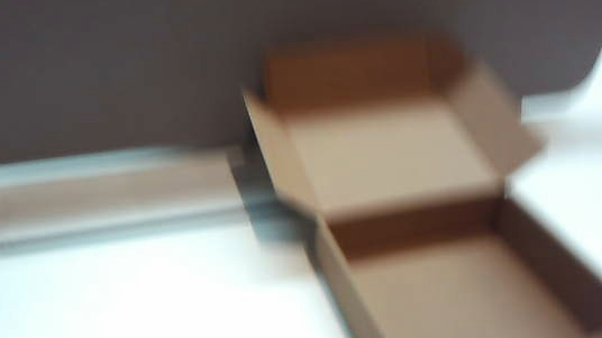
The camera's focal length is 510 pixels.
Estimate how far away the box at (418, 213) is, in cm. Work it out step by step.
True size ≈ 22.8 cm
Edges: (319, 259), (513, 170)
Size in pixels = √((513 − 319)² + (259 − 170)²) = 213 px
Depth = focal length × true size ÷ size in pixels = 510 × 22.8 ÷ 213 = 54.6 cm
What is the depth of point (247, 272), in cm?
52.6
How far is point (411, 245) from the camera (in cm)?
54.7
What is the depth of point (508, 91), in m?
0.719
